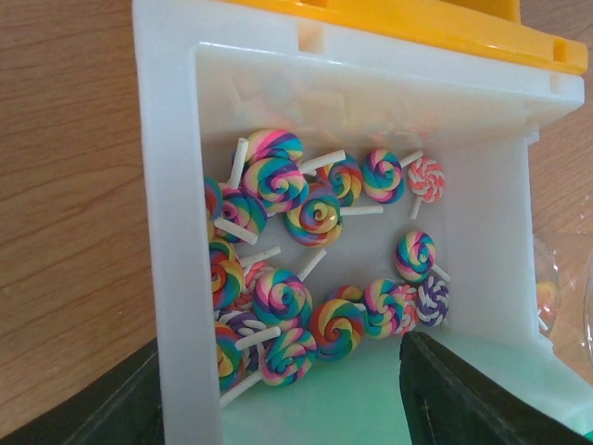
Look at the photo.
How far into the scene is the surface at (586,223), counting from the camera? 26.5 cm
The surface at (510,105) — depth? 12.0 cm
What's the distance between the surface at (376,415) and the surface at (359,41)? 11.7 cm
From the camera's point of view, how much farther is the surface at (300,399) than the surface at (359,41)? 5.1 cm
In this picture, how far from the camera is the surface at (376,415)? 12.4 cm
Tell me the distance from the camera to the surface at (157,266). 6.5 cm
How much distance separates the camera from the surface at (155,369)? 7.5 cm
